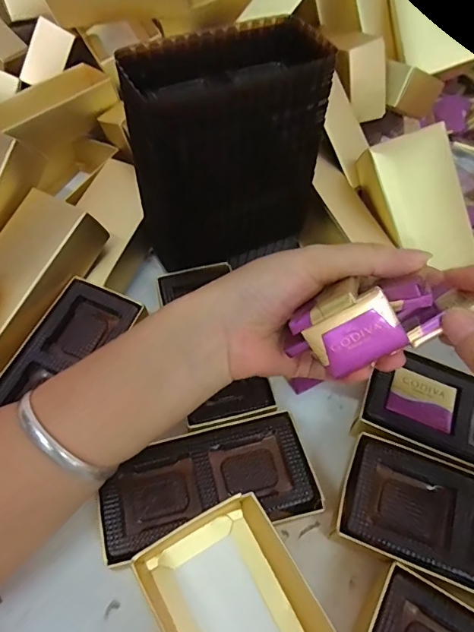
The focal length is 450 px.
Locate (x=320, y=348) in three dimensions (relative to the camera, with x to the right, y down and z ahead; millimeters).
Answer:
(39, 15, 207)

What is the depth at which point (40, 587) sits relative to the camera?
0.240 meters

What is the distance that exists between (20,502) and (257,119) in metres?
0.227

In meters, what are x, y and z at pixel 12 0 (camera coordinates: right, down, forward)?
(-0.200, -0.282, 0.402)

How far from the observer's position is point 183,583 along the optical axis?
214mm

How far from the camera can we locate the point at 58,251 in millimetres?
288

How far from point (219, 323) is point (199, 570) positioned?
120 millimetres

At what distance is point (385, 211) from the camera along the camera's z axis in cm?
31.8

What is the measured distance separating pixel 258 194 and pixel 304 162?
0.123 feet

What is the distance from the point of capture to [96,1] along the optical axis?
1.232 ft

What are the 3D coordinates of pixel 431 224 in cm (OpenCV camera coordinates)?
(13.7, -6.4, 31.8)

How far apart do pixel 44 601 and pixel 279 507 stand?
0.133 m

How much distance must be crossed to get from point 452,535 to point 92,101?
1.314 feet

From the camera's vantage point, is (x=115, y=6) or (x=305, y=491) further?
(x=115, y=6)

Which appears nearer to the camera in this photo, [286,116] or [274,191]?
[286,116]

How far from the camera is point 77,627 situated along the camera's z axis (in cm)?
23.2

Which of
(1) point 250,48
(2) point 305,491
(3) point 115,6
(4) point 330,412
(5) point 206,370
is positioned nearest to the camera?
(5) point 206,370

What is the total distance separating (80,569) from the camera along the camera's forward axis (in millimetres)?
246

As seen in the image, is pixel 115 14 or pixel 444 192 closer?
pixel 444 192

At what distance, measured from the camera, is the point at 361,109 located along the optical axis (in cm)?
36.7

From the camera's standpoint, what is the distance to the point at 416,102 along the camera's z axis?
0.380 m

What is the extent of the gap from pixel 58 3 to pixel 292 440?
15.10 inches

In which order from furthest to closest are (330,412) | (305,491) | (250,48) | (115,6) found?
(115,6)
(330,412)
(250,48)
(305,491)
